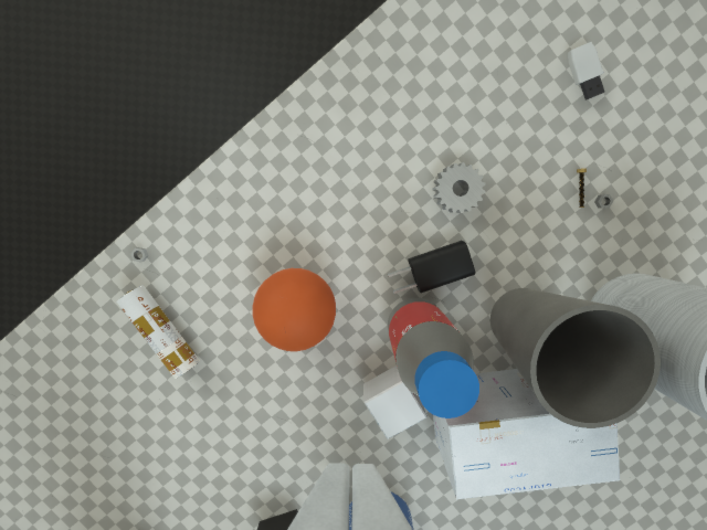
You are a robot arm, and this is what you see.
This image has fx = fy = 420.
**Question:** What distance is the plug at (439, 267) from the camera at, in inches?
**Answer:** 11.6 in

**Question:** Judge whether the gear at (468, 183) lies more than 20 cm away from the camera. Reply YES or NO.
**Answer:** YES

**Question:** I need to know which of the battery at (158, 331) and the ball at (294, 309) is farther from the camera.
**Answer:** the battery

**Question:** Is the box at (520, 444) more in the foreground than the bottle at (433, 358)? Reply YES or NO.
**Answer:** NO

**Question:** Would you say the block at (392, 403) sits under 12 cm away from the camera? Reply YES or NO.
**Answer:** NO

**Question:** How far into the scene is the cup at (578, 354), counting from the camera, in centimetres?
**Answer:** 27.5 cm

